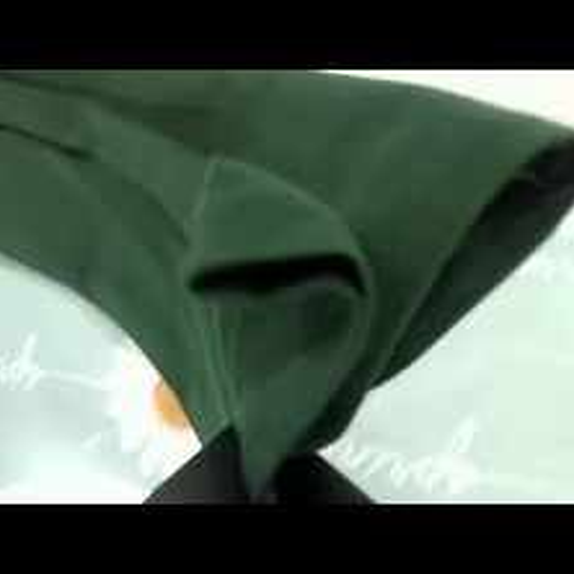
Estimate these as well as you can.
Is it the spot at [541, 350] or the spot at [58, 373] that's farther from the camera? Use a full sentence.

Comparing the spot at [58, 373] and the spot at [541, 350], the more distant object is the spot at [58, 373].

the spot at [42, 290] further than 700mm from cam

No.

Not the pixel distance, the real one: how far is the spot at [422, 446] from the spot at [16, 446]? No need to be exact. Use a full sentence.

The direct distance between the spot at [422, 446] and the spot at [16, 446] works out to 338mm.

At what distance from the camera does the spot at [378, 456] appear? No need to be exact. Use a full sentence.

In camera coordinates, the spot at [378, 456] has a depth of 356mm.

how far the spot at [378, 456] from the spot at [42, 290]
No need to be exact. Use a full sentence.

The actual distance between the spot at [378, 456] and the spot at [42, 290] is close to 280mm.

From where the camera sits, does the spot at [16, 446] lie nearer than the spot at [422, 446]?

No.

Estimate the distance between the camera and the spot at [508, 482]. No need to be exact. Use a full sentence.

From the viewpoint of this photo, the spot at [508, 482] is 327mm away.

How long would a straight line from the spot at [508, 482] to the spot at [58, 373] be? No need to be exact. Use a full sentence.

The actual distance between the spot at [508, 482] and the spot at [58, 373] is close to 328mm.

